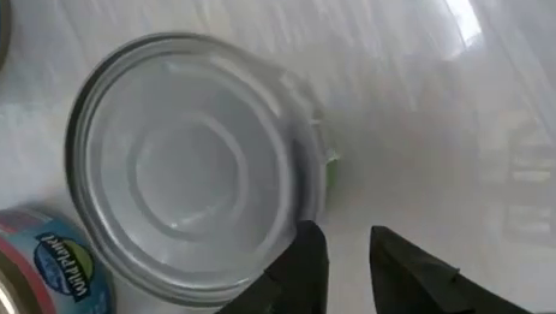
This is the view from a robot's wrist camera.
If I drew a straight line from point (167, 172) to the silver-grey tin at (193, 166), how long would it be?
Approx. 0.9 cm.
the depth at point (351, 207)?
Approx. 13.8 cm.
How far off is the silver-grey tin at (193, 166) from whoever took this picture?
Approx. 12.2 cm.
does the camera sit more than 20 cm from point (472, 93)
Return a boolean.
False
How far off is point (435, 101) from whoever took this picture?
Approx. 12.4 cm.
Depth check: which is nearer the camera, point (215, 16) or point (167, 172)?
Point (167, 172).
